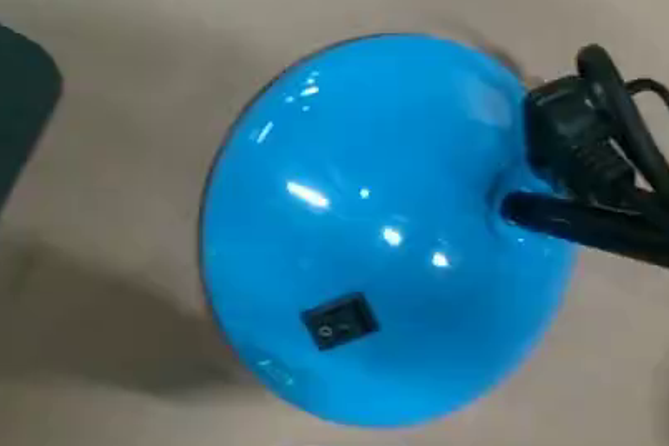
**What's the grasp width for the little black switch? In centimeters, please.**
1.4 centimetres

